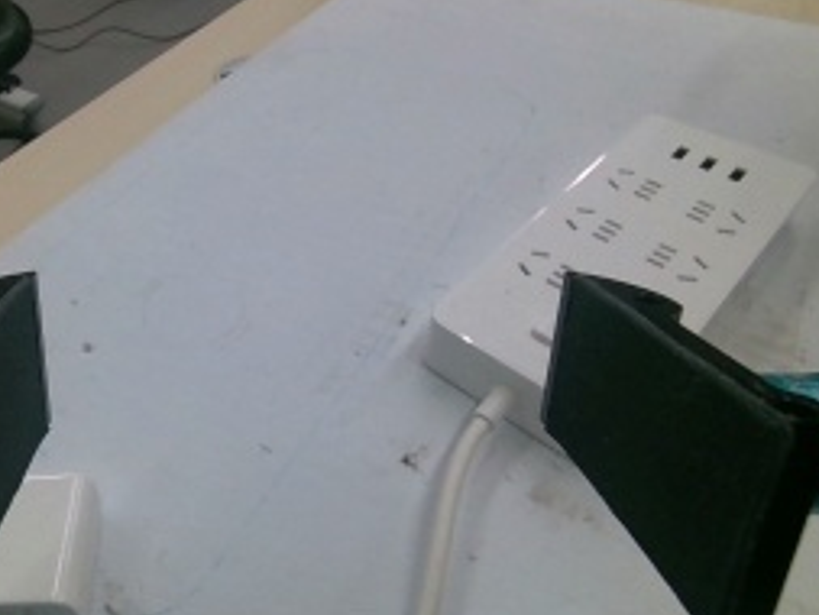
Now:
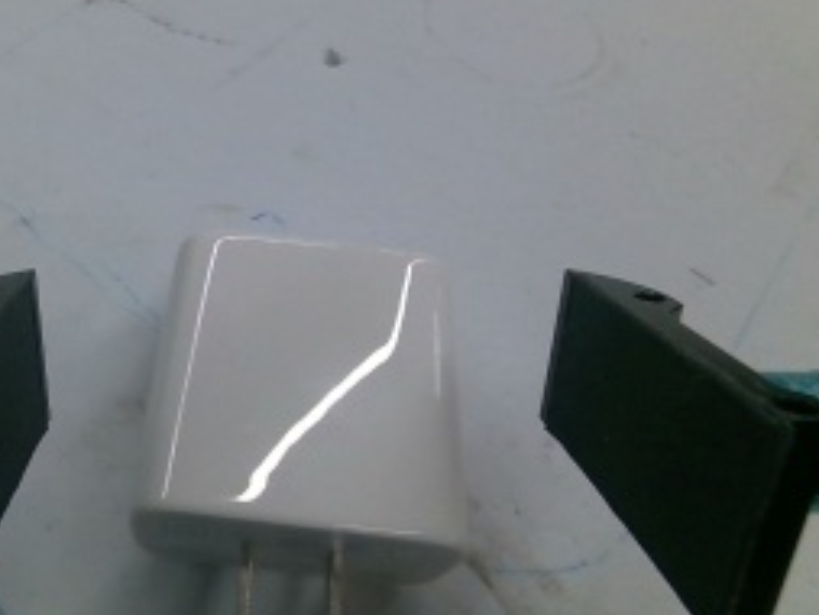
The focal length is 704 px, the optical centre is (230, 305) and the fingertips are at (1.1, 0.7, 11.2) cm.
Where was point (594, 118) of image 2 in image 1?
[227, 361]
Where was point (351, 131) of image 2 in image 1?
[89, 394]
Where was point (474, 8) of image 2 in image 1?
[174, 297]
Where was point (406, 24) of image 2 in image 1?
[133, 316]
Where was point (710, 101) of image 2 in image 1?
[297, 337]
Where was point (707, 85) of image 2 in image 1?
[298, 327]
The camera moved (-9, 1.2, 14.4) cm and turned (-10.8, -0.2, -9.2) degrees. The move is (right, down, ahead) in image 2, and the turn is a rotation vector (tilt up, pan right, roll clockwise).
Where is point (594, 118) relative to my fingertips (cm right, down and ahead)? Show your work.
Match in image 1: (227, 361)
Lens distortion: small
Without the rotation = (227, 361) rotated by (10.8, 0.2, 9.2) degrees = (231, 227)
Parallax in x = 231 - 594 = -363 px
Pixels from centre = 231 - 230 = 1 px
Depth = (focal length * move right - pixels from centre * move ahead) / parallax = (704 * (-9) - 1 * 14.4) / (-363) = (-6336 - 14.4) / (-363) = -6350.4 / (-363) = 17.5 cm
Right of the camera = (x - centre x) * depth / focal length = (594 - 230) * 17.5 / 704 = 9.0 cm
Down from the camera = (y - centre y) * depth / focal length = (118 - 305) * 17.5 / 704 = -4.6 cm
From the fingertips = (right, down, depth) - fingertips = (9.0, -4.6, 17.5) - (1.1, 0.7, 11.2) = (7.9, -5.3, 6.3) cm
Between the fingers? no
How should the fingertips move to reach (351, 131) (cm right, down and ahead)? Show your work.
Match in image 1: (89, 394)
Lens distortion: small
Without the rotation = (89, 394) rotated by (10.8, 0.2, 9.2) degrees = (90, 238)
Parallax in x = 90 - 351 = -261 px
Pixels from centre = 90 - 230 = -140 px
Depth = (focal length * move right - pixels from centre * move ahead) / parallax = (704 * (-9) - (-140) * 14.4) / (-261) = (-6336 - (-2016)) / (-261) = -4320 / (-261) = 16.6 cm
Right of the camera = (x - centre x) * depth / focal length = (351 - 230) * 16.6 / 704 = 2.9 cm
Down from the camera = (y - centre y) * depth / focal length = (131 - 305) * 16.6 / 704 = -4.1 cm
From the fingertips = (right, down, depth) - fingertips = (2.9, -4.1, 16.6) - (1.1, 0.7, 11.2) = (1.8, -4.8, 5.4) cm
Between the fingers? no
